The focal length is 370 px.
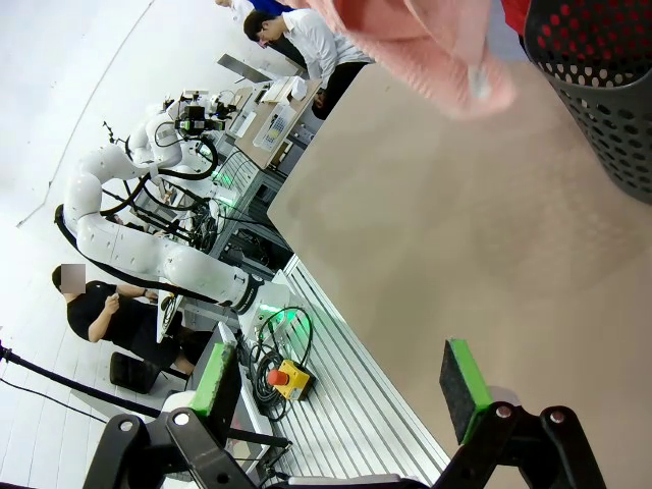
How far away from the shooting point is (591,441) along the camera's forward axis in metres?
0.27

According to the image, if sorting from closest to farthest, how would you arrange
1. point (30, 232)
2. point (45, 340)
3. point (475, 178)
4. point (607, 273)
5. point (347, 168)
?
1. point (607, 273)
2. point (475, 178)
3. point (347, 168)
4. point (45, 340)
5. point (30, 232)

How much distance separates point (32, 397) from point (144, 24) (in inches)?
143.26

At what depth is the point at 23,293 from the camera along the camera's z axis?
2.68 m

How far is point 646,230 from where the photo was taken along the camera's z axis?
30.9 centimetres

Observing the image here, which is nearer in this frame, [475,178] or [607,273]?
[607,273]

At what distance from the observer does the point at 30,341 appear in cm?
237.8

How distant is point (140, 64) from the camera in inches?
125.85

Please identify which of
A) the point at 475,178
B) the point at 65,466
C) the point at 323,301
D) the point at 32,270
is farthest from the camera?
the point at 32,270

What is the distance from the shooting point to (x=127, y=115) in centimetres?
336.8

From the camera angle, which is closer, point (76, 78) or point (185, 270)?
point (185, 270)

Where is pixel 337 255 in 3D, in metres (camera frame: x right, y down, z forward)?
(0.022, 0.010, 0.774)

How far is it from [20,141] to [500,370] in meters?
4.65

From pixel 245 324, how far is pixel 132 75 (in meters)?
3.48

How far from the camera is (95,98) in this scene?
10.349 ft

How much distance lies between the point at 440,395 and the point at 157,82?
4010 millimetres

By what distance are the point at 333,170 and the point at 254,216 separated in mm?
1701

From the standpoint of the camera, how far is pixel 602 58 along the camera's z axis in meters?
0.31

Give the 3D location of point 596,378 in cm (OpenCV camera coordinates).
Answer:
(28.6, 13.6, 30.0)

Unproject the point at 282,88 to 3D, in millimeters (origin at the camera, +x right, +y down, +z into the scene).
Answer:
(-296, -1081, 2287)

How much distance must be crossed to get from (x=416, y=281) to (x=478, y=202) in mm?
160

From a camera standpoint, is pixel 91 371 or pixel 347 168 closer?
pixel 347 168

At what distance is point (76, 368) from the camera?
103.04 inches
